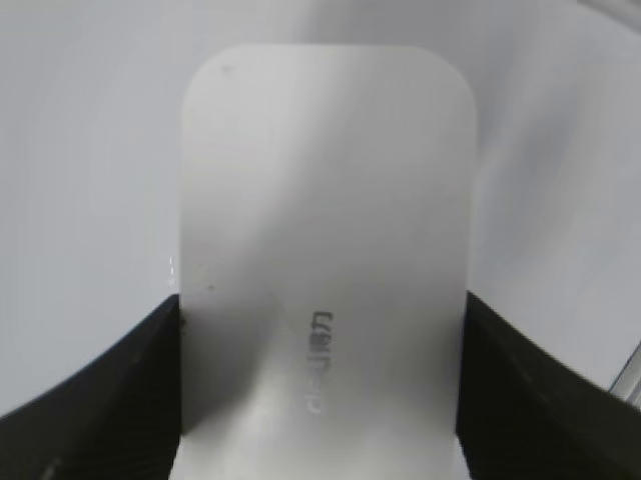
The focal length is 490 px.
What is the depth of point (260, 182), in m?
0.104
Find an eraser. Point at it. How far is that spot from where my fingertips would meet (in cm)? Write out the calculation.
Where the fingertips would meet: pixel (318, 324), depth ≈ 12.1 cm
Eraser: pixel (327, 260), depth ≈ 10.6 cm
Forward = object depth − fingertip depth = 10.6 − 12.1 = -1.5 cm
Right of the fingertips ≈ 0.2 cm
Down from the fingertips ≈ -1.7 cm
Straight-line distance = √(forward² + right² + down²) = √((-1.5)² + 0.2² + (-1.7)²) = 2.3 cm
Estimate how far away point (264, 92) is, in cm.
10.2
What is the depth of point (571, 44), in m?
0.240
